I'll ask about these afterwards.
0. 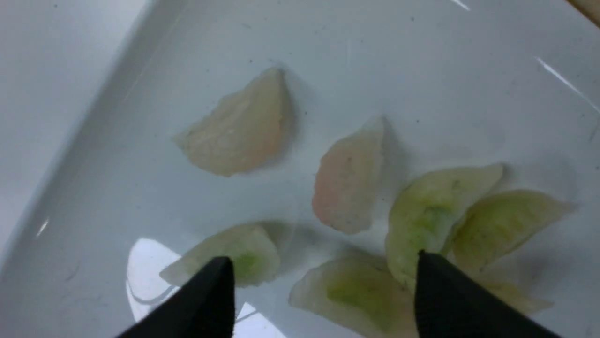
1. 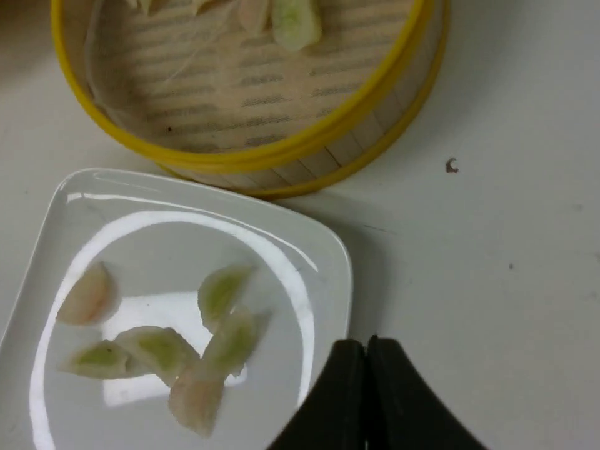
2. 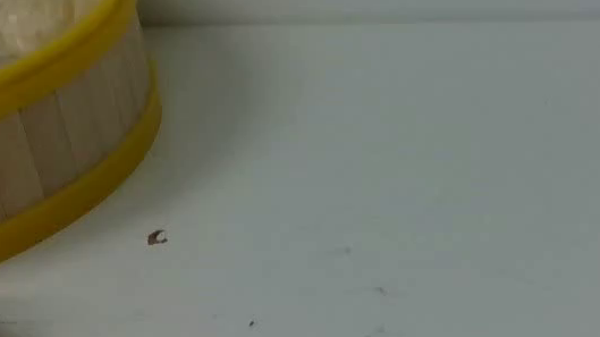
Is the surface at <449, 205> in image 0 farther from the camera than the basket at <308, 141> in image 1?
No

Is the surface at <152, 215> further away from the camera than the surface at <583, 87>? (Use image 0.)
Yes

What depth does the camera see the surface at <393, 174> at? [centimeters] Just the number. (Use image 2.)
44.8

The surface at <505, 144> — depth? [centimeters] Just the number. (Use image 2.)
45.9

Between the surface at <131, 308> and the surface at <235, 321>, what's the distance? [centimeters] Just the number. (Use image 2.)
4.1

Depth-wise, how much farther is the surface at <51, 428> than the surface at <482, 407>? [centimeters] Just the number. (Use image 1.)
6.5

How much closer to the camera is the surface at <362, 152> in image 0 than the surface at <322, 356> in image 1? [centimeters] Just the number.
20.6

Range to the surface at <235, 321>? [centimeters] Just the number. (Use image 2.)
38.0

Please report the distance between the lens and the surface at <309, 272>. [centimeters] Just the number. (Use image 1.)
38.4

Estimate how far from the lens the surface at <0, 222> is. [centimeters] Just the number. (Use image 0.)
19.0

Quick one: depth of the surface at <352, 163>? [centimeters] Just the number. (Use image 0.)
16.2

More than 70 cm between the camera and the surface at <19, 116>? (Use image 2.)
No

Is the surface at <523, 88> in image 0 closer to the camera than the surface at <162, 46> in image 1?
Yes

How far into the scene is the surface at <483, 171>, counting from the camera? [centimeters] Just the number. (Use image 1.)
37.3

